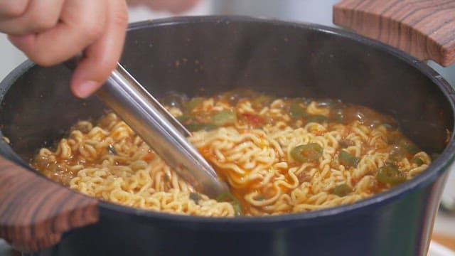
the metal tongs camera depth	18 inches
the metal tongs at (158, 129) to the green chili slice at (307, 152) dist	4 inches
